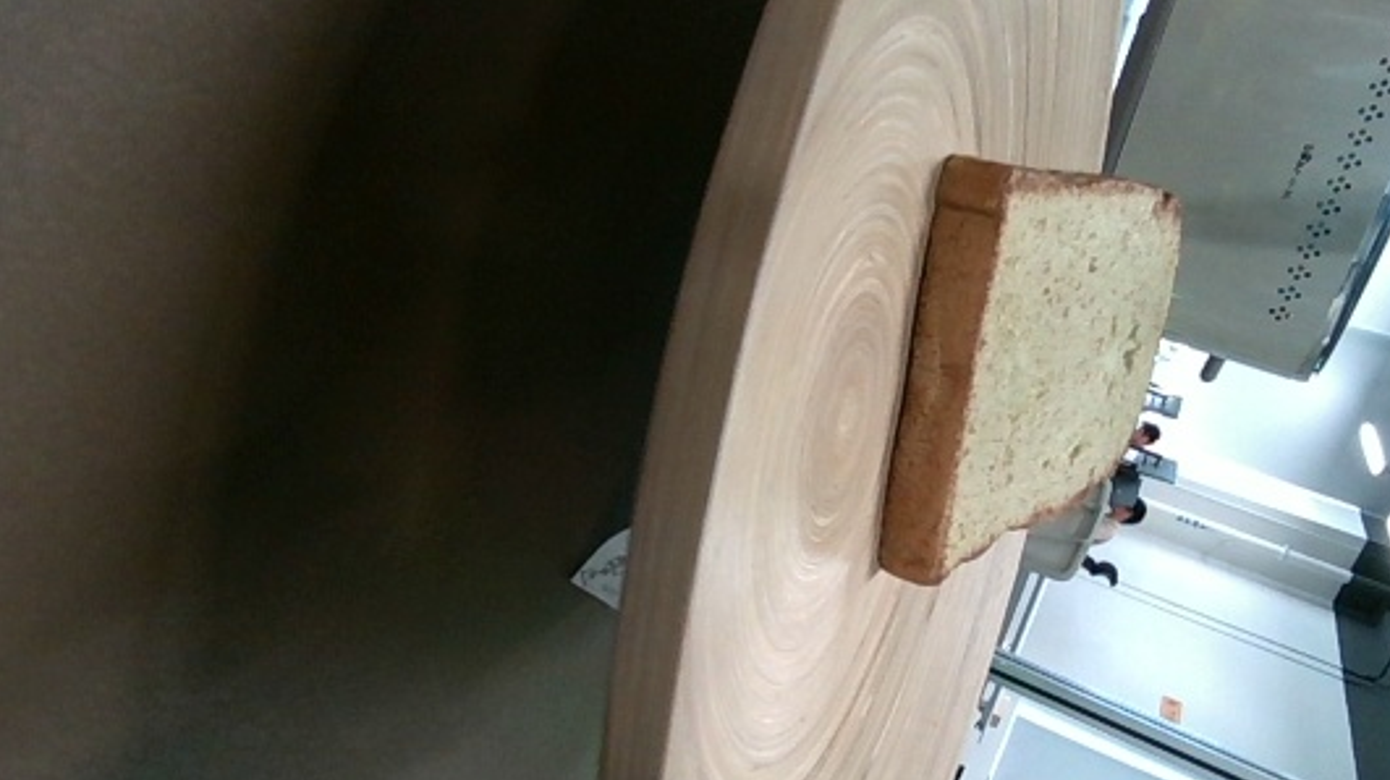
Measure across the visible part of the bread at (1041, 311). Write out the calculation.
True size ≈ 8.6 cm
Edges: (1001, 536), (1066, 172)
Apparent size = sqrt((1066 - 1001)^2 + (536 - 172)^2) = 370 px
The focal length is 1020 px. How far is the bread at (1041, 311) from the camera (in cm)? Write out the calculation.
Depth = focal length * true size / apparent size = 1020 * 8.6 / 370 = 23.7 cm
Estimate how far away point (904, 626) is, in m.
0.27
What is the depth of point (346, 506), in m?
0.14
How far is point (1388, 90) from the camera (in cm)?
52.4
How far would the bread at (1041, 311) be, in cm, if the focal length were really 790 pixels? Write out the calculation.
Depth = focal length * true size / apparent size = 790 * 8.6 / 370 = 18.4 cm
